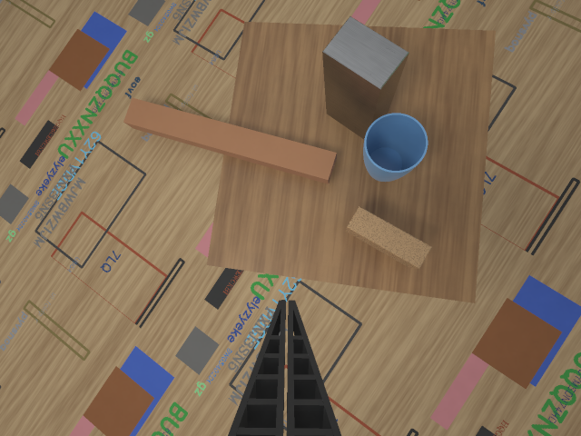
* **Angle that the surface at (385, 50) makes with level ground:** 0 degrees
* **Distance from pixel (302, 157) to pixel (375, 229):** 12.0 cm
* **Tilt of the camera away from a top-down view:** 10 degrees
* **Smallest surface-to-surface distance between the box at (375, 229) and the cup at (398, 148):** 3.8 cm
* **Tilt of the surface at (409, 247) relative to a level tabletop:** 0 degrees
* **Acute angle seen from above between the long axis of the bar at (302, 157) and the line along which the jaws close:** 17 degrees
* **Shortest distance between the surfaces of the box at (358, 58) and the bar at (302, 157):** 3.8 cm
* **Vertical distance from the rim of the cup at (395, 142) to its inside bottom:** 7.6 cm
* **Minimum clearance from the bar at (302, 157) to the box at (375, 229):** 4.8 cm
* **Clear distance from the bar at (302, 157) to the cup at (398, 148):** 3.1 cm
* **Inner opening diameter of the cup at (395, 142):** 5.6 cm
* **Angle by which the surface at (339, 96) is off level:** 90 degrees
